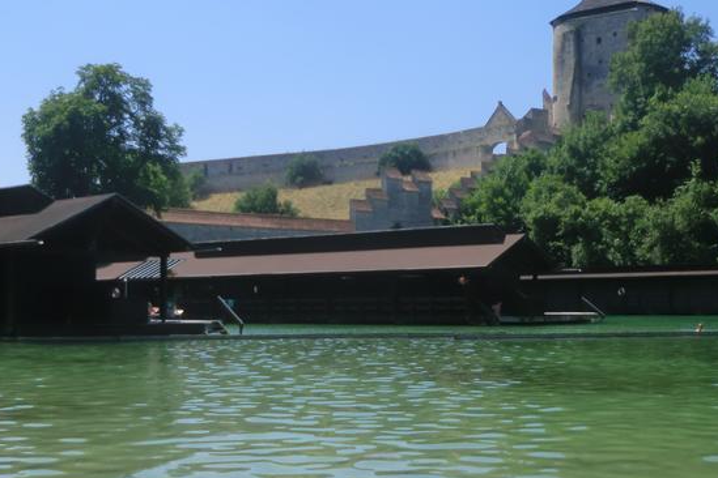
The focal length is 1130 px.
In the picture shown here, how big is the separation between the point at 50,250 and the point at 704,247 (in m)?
45.2

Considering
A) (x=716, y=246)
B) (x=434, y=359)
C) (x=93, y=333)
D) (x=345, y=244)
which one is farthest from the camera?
(x=716, y=246)

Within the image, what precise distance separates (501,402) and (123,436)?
4774mm

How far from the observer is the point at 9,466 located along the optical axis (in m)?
8.55

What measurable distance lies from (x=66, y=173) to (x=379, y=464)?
208 ft

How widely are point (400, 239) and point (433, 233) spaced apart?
1.69m

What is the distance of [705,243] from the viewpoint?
67617 millimetres

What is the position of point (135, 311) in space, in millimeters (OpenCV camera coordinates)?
(-7114, 2312, 35944)

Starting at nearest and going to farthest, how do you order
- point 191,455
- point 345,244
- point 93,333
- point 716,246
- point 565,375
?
1. point 191,455
2. point 565,375
3. point 93,333
4. point 345,244
5. point 716,246

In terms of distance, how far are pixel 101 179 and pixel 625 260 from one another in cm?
3245

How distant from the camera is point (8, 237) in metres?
32.0

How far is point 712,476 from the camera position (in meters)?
7.95

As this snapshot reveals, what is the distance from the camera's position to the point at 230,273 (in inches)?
1911

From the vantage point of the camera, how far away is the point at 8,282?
1268 inches

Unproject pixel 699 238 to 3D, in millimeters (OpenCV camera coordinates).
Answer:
(20494, -37, 67563)

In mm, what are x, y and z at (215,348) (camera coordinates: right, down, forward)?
(-3393, 2579, 26616)

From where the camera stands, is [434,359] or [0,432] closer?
[0,432]

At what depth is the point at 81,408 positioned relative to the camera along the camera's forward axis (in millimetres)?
12677

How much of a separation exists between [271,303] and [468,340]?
20.1 meters

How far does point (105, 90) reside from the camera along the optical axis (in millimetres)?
70831

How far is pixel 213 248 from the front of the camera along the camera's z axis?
173ft

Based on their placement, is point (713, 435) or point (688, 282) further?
point (688, 282)

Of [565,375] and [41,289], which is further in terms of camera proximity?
[41,289]
